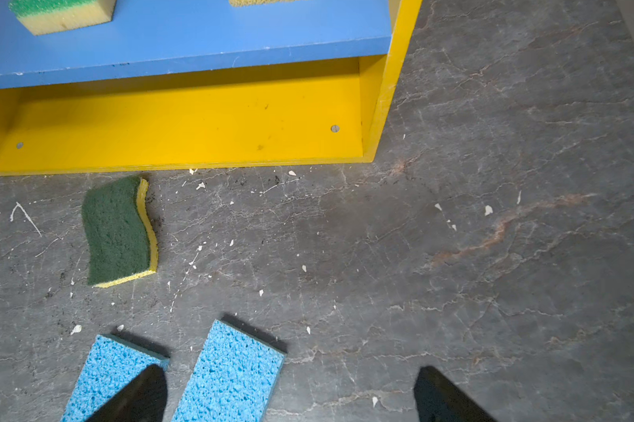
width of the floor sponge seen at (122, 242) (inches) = 3
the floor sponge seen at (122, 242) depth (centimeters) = 29
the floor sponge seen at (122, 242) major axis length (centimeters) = 11
